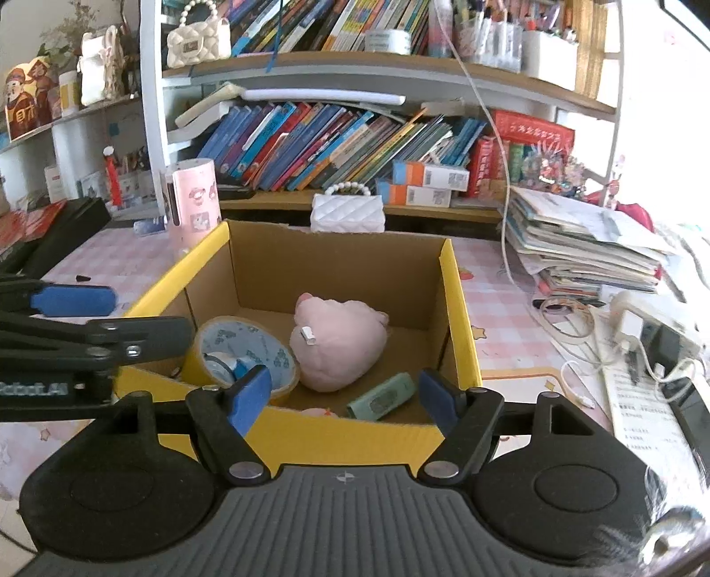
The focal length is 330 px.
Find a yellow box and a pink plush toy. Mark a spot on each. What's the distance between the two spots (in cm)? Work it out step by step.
Yellow box: pixel (250, 271), depth ≈ 37.0 cm
Pink plush toy: pixel (336, 339), depth ≈ 25.7 cm
Difference across the image ≈ 11.8 cm
Depth difference = 37.0 - 25.7 = 11.3 cm
Straight-line distance = √(difference across the image² + depth difference²) = √(11.8² + 11.3²) = 16.3 cm
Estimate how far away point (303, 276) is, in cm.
36.0
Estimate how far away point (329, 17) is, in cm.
46.6
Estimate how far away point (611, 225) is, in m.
0.369
